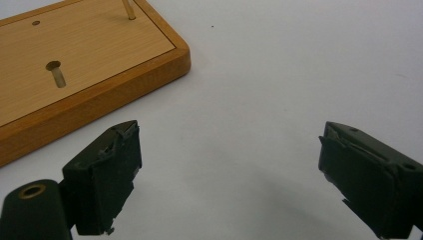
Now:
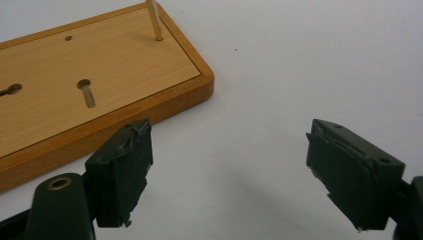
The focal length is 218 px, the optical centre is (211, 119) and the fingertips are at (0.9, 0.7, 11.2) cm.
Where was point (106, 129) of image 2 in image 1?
[78, 107]
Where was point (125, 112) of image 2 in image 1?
[97, 89]
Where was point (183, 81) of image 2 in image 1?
[157, 55]
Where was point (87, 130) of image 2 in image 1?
[57, 109]
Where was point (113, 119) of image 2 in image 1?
[85, 96]
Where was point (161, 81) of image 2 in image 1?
[134, 57]
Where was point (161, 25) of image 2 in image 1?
[133, 5]
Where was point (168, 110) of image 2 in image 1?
[143, 86]
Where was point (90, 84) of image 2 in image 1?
[60, 65]
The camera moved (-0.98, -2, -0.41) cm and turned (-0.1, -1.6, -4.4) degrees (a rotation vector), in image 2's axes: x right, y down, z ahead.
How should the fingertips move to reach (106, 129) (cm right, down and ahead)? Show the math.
In image 1: (78, 107)
Lens distortion: small
With the camera's turn undone = (78, 107) rotated by (0.1, 1.6, 4.4) degrees = (87, 97)
Parallax in y = 97 - 129 = -32 px
Pixels from centre = 97 - 119 = -22 px
Depth = (focal length · move down - pixels from centre · move ahead) / parallax = (218 · (-2) - (-22) · (-0.41)) / (-32) = (-436 - 9.02) / (-32) = -445.02 / (-32) = 13.9 cm
Right of the camera = (x - centre x) · depth / focal length = (106 - 211) · 13.9 / 218 = -6.7 cm
Down from the camera = (y - centre y) · depth / focal length = (129 - 119) · 13.9 / 218 = 0.6 cm
Offset = (right, down, depth) - fingertips = (-6.7, 0.6, 13.9) - (0.9, 0.7, 11.2) = (-7.6, -0.1, 2.7) cm
Between the fingers? no
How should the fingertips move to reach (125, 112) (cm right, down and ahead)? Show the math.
In image 1: (97, 89)
Lens distortion: small
With the camera's turn undone = (97, 89) rotated by (0.1, 1.6, 4.4) degrees = (107, 81)
Parallax in y = 81 - 112 = -31 px
Pixels from centre = 81 - 119 = -38 px
Depth = (focal length · move down - pixels from centre · move ahead) / parallax = (218 · (-2) - (-38) · (-0.41)) / (-31) = (-436 - 15.58) / (-31) = -451.58 / (-31) = 14.6 cm
Right of the camera = (x - centre x) · depth / focal length = (125 - 211) · 14.6 / 218 = -5.8 cm
Down from the camera = (y - centre y) · depth / focal length = (112 - 119) · 14.6 / 218 = -0.5 cm
Offset = (right, down, depth) - fingertips = (-5.8, -0.5, 14.6) - (0.9, 0.7, 11.2) = (-6.7, -1.2, 3.4) cm
Between the fingers? no
